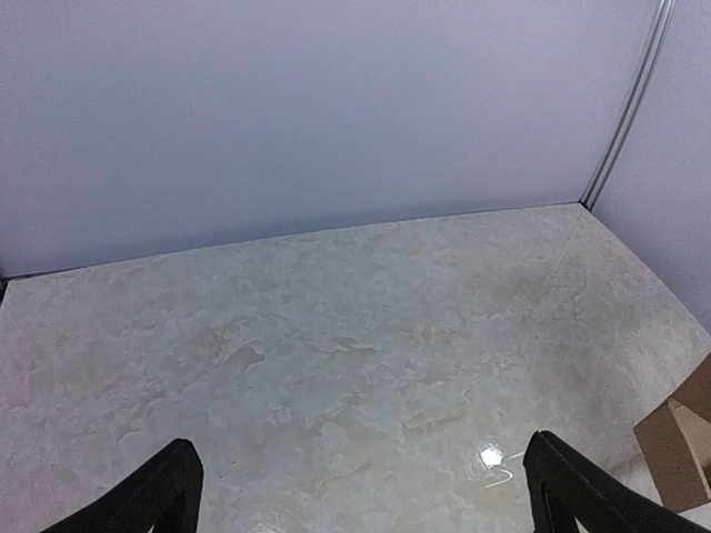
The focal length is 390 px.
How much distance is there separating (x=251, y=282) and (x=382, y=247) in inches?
7.82

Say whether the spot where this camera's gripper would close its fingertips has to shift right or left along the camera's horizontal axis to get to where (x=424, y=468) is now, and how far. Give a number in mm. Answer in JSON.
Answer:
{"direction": "right", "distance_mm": 63}

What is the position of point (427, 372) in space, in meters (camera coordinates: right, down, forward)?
(0.077, 0.116, 0.417)

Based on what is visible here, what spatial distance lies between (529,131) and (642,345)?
0.416 meters

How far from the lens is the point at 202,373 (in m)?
0.375

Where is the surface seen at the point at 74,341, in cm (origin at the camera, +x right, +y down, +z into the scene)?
(-32.6, 8.6, 36.8)

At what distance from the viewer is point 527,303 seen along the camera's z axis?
1.716 feet

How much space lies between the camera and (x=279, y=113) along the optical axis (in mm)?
457

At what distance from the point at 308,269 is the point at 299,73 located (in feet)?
0.819

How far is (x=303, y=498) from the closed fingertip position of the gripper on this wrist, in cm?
25.7

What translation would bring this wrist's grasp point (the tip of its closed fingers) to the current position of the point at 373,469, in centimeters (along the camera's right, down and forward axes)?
(1.4, 13.4, 23.3)

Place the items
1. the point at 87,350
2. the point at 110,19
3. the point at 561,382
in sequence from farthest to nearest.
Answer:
the point at 561,382, the point at 87,350, the point at 110,19

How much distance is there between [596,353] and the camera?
18.37 inches

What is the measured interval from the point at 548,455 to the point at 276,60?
459mm

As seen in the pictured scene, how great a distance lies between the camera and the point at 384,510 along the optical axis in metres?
0.298

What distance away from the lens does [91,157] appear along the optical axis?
0.388 m

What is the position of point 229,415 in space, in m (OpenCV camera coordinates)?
(-0.122, 0.143, 0.346)

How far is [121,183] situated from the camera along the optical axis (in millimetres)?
429

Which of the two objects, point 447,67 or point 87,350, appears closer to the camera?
point 87,350

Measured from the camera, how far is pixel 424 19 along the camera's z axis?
1.425 feet

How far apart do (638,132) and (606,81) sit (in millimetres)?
167

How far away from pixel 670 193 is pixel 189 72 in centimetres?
90.1

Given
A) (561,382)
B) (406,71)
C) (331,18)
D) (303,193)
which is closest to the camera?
(331,18)

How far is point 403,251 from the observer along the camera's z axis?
57.1 cm

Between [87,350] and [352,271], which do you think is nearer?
[87,350]

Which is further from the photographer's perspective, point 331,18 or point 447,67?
point 447,67

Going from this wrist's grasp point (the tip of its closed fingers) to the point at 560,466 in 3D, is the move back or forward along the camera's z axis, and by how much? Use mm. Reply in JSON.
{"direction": "back", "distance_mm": 20}
